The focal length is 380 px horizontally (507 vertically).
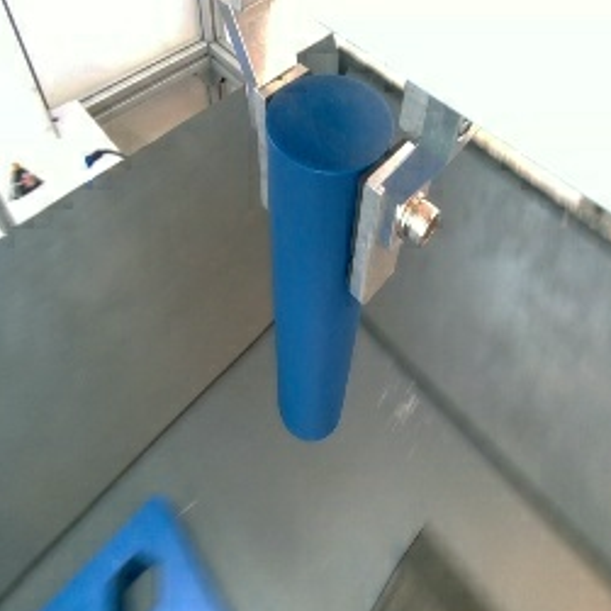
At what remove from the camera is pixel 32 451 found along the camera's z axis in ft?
1.14

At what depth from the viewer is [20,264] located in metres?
0.34

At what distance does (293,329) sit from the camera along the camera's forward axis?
0.17 metres

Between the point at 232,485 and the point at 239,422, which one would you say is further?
the point at 239,422

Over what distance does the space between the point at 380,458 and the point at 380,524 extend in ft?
0.18

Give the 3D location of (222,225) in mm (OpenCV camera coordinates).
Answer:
(-98, -71, 450)

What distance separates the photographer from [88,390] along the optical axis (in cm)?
37.4

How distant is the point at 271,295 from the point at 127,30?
1.860 ft

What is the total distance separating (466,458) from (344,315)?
1.145 ft

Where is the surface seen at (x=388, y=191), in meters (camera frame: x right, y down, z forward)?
(0.024, -0.025, 0.110)

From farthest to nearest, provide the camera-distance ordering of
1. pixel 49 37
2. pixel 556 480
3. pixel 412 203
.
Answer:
pixel 49 37 > pixel 556 480 > pixel 412 203

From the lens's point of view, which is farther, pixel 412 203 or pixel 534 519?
pixel 534 519

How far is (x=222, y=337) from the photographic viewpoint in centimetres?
45.8

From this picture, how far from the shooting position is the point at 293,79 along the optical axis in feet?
0.45

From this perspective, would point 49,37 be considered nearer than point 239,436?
No

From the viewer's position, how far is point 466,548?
39.3 centimetres

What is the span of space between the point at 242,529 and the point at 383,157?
35.1cm

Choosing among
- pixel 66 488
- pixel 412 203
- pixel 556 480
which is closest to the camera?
pixel 412 203

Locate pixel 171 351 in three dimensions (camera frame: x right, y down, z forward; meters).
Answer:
(-0.149, 0.039, 0.421)

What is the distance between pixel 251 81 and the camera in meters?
0.13

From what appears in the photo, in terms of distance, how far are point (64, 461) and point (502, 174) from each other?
1.725 feet

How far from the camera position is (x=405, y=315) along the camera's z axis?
0.48 m

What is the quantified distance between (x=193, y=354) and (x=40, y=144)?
25.8 cm
